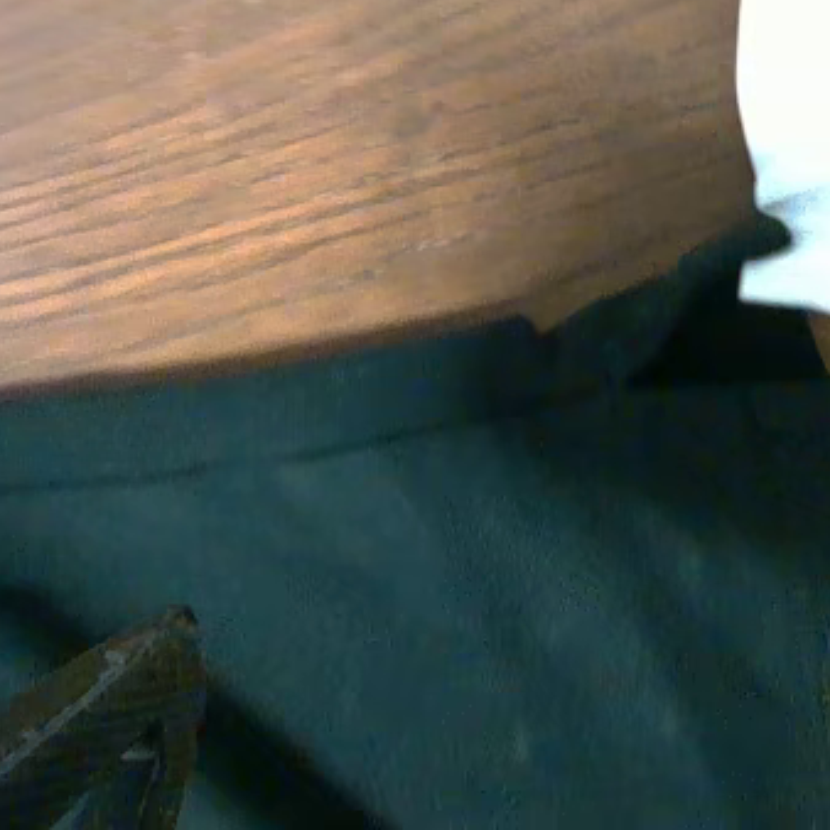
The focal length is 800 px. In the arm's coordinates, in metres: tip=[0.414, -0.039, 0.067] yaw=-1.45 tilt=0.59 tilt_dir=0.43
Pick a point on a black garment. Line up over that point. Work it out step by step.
Black garment: at (511, 536)
Spot straight below the gripper: (582, 601)
Gap right in the image ≈ -0.015 m
Gap up in the image ≈ 0.013 m
Image right, in the arm's axes = (cos(yaw), sin(yaw)) = (cos(-1.45), sin(-1.45)) = (0.121, -0.993)
Image up, in the arm's axes = (-sin(yaw), cos(yaw)) = (0.993, 0.121)
Move = gap right × image right + gap up × image up = -0.015 × (0.121, -0.993) + 0.013 × (0.993, 0.121) = (0.011, 0.016) m
Goal = tip + move = (0.414, -0.039) + (0.011, 0.016) = (0.425, -0.023) m
Distance to move = √(0.011² + 0.016²) = 0.019 m
Lined up before moving (within 0.02 m)? 0.019 < 0.02, so yes
